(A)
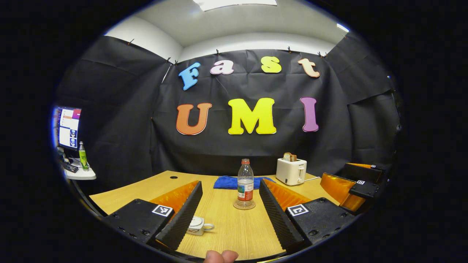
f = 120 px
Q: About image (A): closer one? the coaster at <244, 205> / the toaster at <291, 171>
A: The coaster
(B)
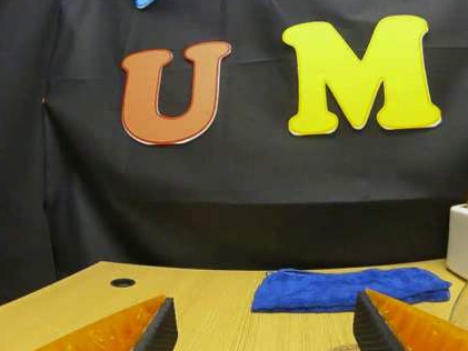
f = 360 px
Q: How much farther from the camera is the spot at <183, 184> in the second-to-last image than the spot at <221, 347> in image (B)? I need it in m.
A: 0.136 m
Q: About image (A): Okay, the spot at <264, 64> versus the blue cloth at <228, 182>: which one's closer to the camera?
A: The blue cloth at <228, 182>
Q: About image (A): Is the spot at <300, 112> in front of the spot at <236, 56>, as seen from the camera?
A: Yep
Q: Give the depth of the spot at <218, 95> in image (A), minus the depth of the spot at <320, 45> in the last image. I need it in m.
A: 0.152 m
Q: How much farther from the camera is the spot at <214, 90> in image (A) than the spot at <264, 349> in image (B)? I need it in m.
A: 0.492 m
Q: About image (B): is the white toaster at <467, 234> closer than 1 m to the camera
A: Yep
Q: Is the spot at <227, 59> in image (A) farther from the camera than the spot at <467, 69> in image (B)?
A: Yep
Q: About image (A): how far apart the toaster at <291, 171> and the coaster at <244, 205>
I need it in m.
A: 0.323 m
